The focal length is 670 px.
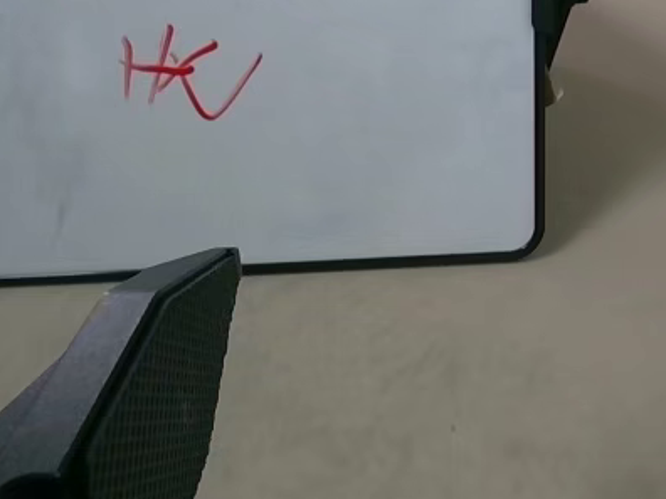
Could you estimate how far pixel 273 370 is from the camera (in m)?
0.244

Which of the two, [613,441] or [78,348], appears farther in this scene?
[613,441]

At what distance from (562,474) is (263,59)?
0.177 meters

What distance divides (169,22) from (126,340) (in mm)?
205

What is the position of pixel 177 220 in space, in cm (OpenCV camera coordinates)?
(-6.3, -1.2, 27.6)

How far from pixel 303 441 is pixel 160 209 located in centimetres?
11.2

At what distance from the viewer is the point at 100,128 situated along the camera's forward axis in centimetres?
26.6

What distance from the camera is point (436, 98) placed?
0.249m

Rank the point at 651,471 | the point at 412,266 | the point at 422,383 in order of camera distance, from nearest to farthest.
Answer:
the point at 651,471 < the point at 422,383 < the point at 412,266

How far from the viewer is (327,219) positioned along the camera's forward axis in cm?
27.0

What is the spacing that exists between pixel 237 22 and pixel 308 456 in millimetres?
156

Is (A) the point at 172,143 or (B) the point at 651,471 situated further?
(A) the point at 172,143

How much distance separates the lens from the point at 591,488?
7.73 inches

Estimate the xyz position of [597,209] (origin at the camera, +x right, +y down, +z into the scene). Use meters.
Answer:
(0.115, -0.017, 0.279)

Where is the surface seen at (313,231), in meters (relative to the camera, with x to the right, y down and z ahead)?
(-0.007, -0.008, 0.272)

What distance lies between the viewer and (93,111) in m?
0.263

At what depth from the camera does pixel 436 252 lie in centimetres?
27.0

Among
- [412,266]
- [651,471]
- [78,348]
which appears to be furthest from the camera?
[412,266]

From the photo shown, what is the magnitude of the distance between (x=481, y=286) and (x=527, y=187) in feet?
0.143

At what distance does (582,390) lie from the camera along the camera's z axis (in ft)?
0.720

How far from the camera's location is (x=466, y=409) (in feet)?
0.726

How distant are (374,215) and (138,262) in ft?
0.328

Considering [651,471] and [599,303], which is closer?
[651,471]
